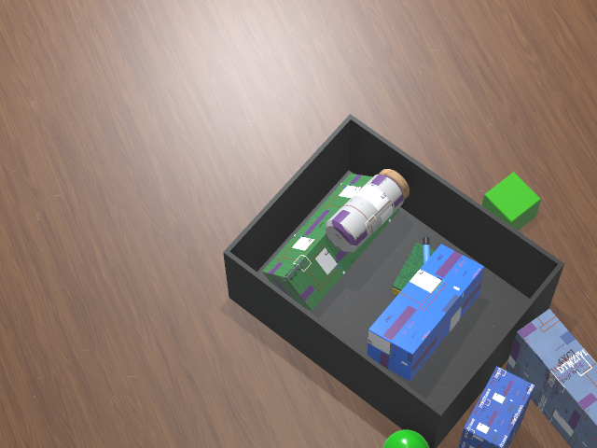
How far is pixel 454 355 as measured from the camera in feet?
7.84

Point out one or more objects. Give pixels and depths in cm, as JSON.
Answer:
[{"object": "box", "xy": [424, 312], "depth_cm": 228.0}]

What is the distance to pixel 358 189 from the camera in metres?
2.41

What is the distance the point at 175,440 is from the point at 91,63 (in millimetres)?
684

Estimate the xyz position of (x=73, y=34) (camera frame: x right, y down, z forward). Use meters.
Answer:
(-0.384, -0.324, 2.654)

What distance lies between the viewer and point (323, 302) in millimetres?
2430

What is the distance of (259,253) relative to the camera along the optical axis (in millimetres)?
2409

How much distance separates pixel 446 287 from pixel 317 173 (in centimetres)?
27.3

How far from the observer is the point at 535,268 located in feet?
7.65

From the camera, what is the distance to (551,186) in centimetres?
251.8

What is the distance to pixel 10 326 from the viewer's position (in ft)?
7.95

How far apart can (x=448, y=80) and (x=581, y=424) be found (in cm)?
66.5

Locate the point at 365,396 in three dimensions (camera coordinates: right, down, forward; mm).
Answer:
(100, 259, 2343)

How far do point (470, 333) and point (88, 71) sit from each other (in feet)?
2.57

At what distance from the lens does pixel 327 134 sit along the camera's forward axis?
256.4cm

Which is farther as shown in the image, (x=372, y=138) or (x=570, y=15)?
(x=570, y=15)

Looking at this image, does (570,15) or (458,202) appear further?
(570,15)

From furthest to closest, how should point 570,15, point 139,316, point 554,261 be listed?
point 570,15 → point 139,316 → point 554,261
